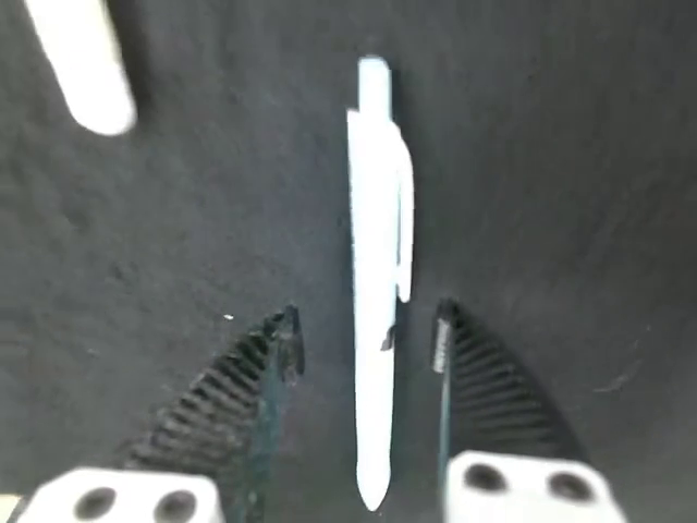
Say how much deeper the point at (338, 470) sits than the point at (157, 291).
3.6 cm.
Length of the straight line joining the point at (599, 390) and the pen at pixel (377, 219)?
9.4 cm.
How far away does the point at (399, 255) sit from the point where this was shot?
13.1 cm.
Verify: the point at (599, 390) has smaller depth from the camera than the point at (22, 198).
No.
